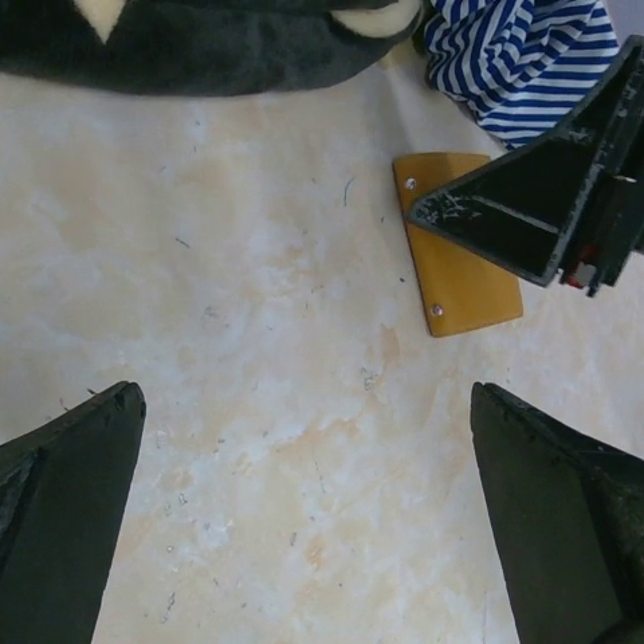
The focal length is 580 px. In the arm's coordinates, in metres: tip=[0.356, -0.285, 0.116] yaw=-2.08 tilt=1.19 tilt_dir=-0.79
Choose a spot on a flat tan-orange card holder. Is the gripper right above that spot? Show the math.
Flat tan-orange card holder: pixel (463, 275)
Spot straight below the gripper: (159, 418)
Gap right in the image ~ 0.175 m
Gap up in the image ~ 0.089 m
Image right, in the arm's axes = (cos(yaw), sin(yaw)) = (cos(-2.08), sin(-2.08)) = (-0.487, -0.873)
Image up, in the arm's axes = (-sin(yaw), cos(yaw)) = (0.873, -0.487)
Move = gap right * image right + gap up * image up = 0.175 * (-0.487, -0.873) + 0.089 * (0.873, -0.487) = (-0.008, -0.196) m
Target = tip + move = (0.356, -0.285) + (-0.008, -0.196) = (0.348, -0.481) m
Length of the move = sqrt((-0.008)**2 + (-0.196)**2) = 0.196 m
Lined up (within 0.02 m)? 0.196 >= 0.02, so no
